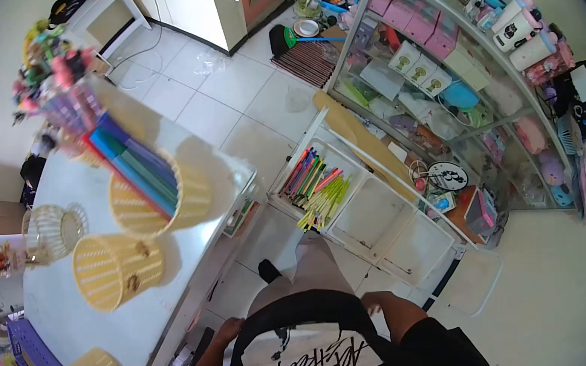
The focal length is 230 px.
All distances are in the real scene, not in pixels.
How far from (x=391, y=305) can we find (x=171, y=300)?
0.518 metres

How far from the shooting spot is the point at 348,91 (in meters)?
1.263

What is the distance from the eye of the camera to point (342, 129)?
1.312 meters

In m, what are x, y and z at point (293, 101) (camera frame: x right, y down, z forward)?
(0.006, -0.497, 1.348)

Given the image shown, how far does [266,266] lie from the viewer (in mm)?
1245

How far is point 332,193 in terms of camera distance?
0.931 metres

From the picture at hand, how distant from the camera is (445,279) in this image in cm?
126.2

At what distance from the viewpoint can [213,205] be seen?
0.894ft

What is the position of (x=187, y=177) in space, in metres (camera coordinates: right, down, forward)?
(-0.131, -0.008, 0.270)

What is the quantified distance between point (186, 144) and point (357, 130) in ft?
3.719

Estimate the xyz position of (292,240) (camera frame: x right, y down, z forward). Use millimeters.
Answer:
(-4, 349, 1386)

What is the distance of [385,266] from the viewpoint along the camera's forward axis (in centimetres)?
91.9

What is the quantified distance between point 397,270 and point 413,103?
83.5 cm

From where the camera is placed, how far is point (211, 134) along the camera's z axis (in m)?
1.385

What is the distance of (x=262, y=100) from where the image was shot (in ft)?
4.590

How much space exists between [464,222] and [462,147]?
50.9 cm

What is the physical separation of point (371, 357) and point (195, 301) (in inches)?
25.10

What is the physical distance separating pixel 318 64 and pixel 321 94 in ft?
0.930

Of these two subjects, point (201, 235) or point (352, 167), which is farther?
point (352, 167)
